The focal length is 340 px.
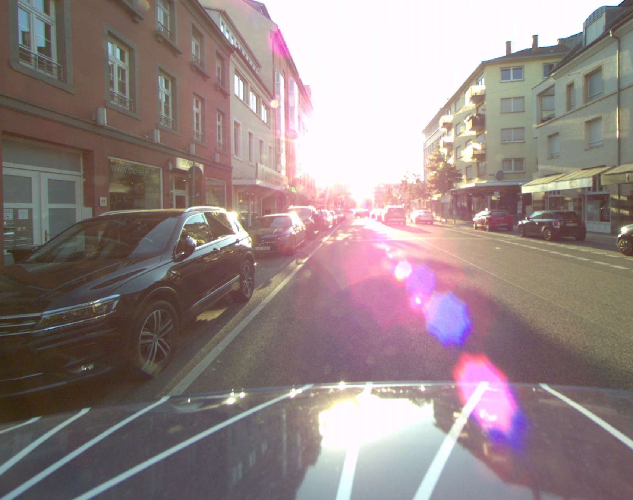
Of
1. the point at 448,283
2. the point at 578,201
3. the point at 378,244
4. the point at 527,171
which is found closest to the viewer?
the point at 448,283

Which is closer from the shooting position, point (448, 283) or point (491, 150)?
point (448, 283)

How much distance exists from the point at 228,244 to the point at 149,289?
2364 mm

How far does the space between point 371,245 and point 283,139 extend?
17.0 m

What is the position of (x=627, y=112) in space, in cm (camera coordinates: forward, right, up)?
(1384, 1526, 663)

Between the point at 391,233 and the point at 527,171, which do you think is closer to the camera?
the point at 391,233

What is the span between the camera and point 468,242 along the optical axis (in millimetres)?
14660

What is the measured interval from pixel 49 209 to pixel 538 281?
36.0 feet

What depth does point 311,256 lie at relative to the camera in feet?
40.2

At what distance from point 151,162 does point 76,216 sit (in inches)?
121

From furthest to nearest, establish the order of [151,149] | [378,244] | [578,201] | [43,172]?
[578,201], [378,244], [151,149], [43,172]

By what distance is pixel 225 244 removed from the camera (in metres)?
5.76

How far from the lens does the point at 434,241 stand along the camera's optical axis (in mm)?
15089

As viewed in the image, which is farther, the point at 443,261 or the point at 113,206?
the point at 113,206

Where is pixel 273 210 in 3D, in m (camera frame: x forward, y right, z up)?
(27.31, -3.10, 3.15)

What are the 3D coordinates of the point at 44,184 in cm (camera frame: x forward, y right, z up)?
(842, -586, 150)

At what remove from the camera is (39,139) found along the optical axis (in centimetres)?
785

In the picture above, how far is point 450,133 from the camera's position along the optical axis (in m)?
44.5

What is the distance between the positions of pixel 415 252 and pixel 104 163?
9.53m

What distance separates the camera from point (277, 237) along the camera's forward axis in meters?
11.8

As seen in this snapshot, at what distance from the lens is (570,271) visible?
7840mm

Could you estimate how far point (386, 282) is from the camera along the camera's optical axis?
24.6ft

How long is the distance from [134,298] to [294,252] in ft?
29.4
